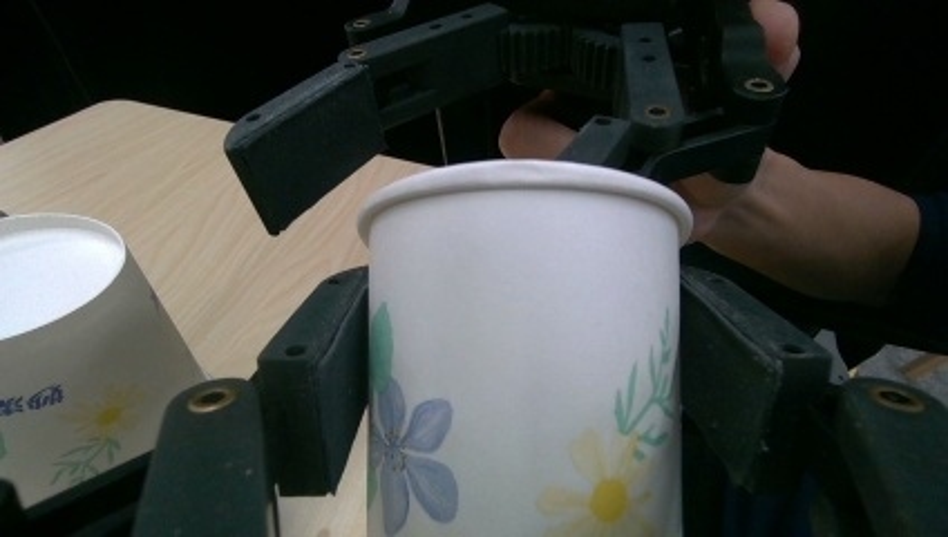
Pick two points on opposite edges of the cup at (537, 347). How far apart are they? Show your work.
Actual size ≈ 4.7 cm
Endpoints: (370, 347), (676, 347)
Size in pixels = 676 - 370 = 306 px
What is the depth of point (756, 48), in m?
0.113
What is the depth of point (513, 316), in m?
0.064
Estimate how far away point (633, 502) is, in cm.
6.5
